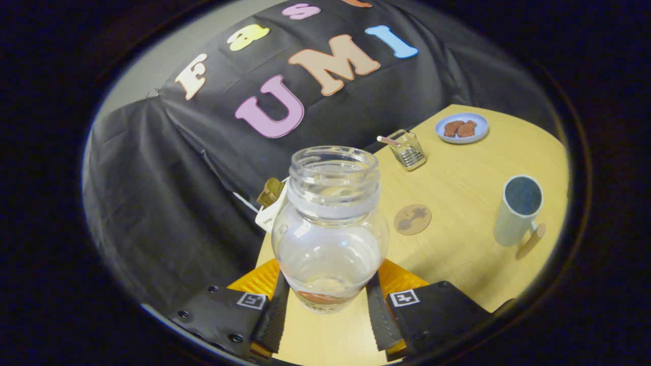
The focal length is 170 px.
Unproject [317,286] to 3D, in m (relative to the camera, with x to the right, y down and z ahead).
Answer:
(-0.007, 0.061, 0.077)

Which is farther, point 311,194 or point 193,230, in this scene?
point 193,230

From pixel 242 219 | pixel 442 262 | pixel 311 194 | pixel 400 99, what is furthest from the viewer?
pixel 242 219

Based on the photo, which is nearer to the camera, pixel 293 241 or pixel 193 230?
pixel 293 241

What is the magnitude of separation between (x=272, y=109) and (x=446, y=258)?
2.698 ft

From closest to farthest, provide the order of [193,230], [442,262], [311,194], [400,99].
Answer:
1. [311,194]
2. [442,262]
3. [193,230]
4. [400,99]

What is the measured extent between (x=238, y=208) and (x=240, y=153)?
1.049 feet

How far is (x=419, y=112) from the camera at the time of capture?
2.150 ft

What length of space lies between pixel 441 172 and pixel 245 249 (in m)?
0.885

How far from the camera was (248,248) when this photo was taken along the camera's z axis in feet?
2.361

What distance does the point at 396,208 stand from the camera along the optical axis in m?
0.375

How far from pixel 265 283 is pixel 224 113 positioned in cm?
85.4

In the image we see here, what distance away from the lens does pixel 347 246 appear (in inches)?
3.01

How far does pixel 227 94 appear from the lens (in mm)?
555

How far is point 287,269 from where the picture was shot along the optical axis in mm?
80

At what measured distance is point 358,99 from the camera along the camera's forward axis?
629mm

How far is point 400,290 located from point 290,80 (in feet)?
2.665

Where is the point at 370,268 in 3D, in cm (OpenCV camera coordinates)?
(2.2, 5.0, 8.0)

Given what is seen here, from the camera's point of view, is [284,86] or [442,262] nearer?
[442,262]

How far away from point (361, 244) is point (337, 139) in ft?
2.335

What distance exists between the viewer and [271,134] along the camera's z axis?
2.264 feet

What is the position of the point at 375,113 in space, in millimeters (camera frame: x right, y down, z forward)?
(205, -394, 666)

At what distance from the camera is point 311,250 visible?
0.249ft
